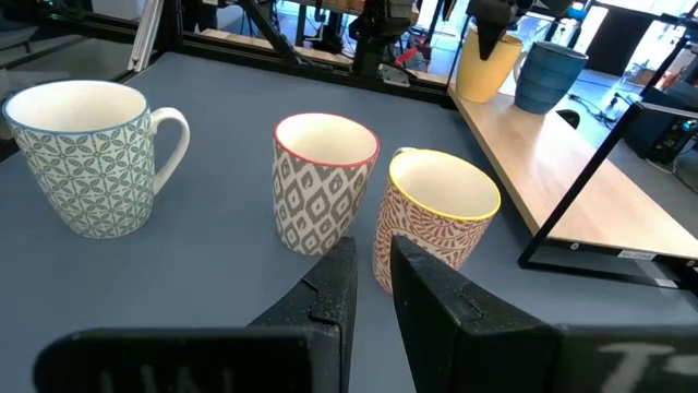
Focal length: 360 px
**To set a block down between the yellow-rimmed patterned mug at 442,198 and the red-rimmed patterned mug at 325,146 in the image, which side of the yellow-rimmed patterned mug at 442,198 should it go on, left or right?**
left

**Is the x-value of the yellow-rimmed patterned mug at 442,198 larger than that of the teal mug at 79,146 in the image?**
yes

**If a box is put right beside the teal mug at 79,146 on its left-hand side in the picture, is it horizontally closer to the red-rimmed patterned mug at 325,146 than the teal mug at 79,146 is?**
no

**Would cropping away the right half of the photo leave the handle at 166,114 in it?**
yes

